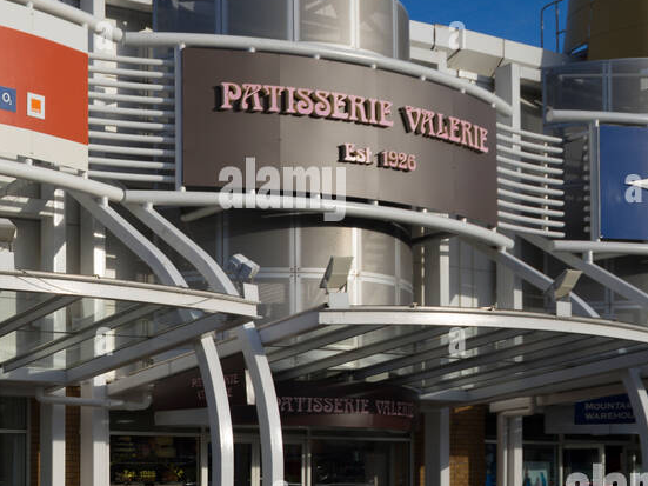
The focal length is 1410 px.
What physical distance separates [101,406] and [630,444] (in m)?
11.8

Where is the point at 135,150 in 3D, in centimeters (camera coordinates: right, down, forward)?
(-245, -121, 1836)

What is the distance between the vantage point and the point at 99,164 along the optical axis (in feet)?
60.1

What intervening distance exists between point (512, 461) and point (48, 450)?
338 inches

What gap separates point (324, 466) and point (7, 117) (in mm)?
8316

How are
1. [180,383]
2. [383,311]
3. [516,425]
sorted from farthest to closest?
[516,425] > [180,383] > [383,311]

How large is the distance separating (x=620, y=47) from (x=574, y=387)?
7.87 m

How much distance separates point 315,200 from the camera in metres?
18.9

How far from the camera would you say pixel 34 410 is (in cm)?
1942

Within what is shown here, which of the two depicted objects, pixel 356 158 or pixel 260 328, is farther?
pixel 356 158

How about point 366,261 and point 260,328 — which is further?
point 366,261

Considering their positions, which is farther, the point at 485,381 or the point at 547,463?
the point at 547,463

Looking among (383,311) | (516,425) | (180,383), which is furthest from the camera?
(516,425)

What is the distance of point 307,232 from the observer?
19580 mm

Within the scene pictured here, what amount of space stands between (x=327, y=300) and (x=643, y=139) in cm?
1025

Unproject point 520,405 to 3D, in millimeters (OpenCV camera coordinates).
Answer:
(3108, 2571, 22506)

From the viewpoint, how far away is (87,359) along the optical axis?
17529 millimetres

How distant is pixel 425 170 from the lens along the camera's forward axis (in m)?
20.2

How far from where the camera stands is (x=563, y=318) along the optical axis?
16.0 meters

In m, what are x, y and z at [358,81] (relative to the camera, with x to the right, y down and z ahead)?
(0.47, -2.23, 19.62)

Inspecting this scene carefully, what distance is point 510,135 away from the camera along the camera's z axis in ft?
74.6

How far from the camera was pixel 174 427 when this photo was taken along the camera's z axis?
2058 cm

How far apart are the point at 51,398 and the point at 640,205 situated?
1067 cm
